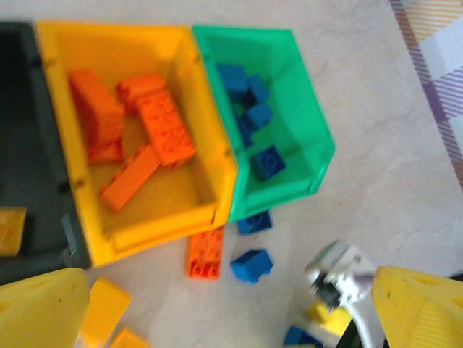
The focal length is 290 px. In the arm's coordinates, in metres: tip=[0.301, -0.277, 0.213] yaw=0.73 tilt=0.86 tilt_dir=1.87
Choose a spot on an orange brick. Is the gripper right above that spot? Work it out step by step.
Orange brick: pixel (131, 88)
Going straight down, the gripper lands at: (136, 272)
Error right in the image ≈ -0.024 m
Error up in the image ≈ 0.162 m
Image right, in the arm's axes = (cos(yaw), sin(yaw)) = (cos(0.73), sin(0.73)) = (0.745, 0.667)
Image up, in the arm's axes = (-sin(yaw), cos(yaw)) = (-0.667, 0.745)
Move = error right × image right + error up × image up = -0.024 × (0.745, 0.667) + 0.162 × (-0.667, 0.745) = (-0.126, 0.105) m
Goal = tip + move = (0.301, -0.277) + (-0.126, 0.105) = (0.175, -0.172) m
Distance to move = √((-0.126)² + 0.105²) = 0.164 m
Lined up (within 0.02 m)? 0.164 ≥ 0.02, so no
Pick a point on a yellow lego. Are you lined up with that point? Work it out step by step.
Yellow lego: pixel (110, 301)
Going straight down, the gripper lands at: (136, 272)
Error right in the image ≈ -0.021 m
Error up in the image ≈ -0.021 m
Image right, in the arm's axes = (cos(yaw), sin(yaw)) = (cos(0.73), sin(0.73)) = (0.745, 0.667)
Image up, in the arm's axes = (-sin(yaw), cos(yaw)) = (-0.667, 0.745)
Move = error right × image right + error up × image up = -0.021 × (0.745, 0.667) + (-0.021) × (-0.667, 0.745) = (-0.002, -0.030) m
Goal = tip + move = (0.301, -0.277) + (-0.002, -0.030) = (0.299, -0.307) m
Distance to move = √((-0.002)² + (-0.030)²) = 0.030 m
Lined up (within 0.02 m)? 0.030 ≥ 0.02, so no
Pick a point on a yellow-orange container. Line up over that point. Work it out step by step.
Yellow-orange container: pixel (184, 201)
Going straight down, the gripper lands at: (136, 272)
Error right in the image ≈ 0.042 m
Error up in the image ≈ 0.069 m
Image right, in the arm's axes = (cos(yaw), sin(yaw)) = (cos(0.73), sin(0.73)) = (0.745, 0.667)
Image up, in the arm's axes = (-sin(yaw), cos(yaw)) = (-0.667, 0.745)
Move = error right × image right + error up × image up = 0.042 × (0.745, 0.667) + 0.069 × (-0.667, 0.745) = (-0.015, 0.079) m
Goal = tip + move = (0.301, -0.277) + (-0.015, 0.079) = (0.286, -0.198) m
Distance to move = √((-0.015)² + 0.079²) = 0.080 m
Lined up before the move (within 0.02 m)? 0.080 ≥ 0.02, so no
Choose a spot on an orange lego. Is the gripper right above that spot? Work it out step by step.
Orange lego: pixel (205, 246)
Going straight down, the gripper lands at: (136, 272)
Error right in the image ≈ 0.059 m
Error up in the image ≈ 0.024 m
Image right, in the arm's axes = (cos(yaw), sin(yaw)) = (cos(0.73), sin(0.73)) = (0.745, 0.667)
Image up, in the arm's axes = (-sin(yaw), cos(yaw)) = (-0.667, 0.745)
Move = error right × image right + error up × image up = 0.059 × (0.745, 0.667) + 0.024 × (-0.667, 0.745) = (0.028, 0.057) m
Goal = tip + move = (0.301, -0.277) + (0.028, 0.057) = (0.329, -0.220) m
Distance to move = √(0.028² + 0.057²) = 0.064 m
Lined up (within 0.02 m)? 0.064 ≥ 0.02, so no
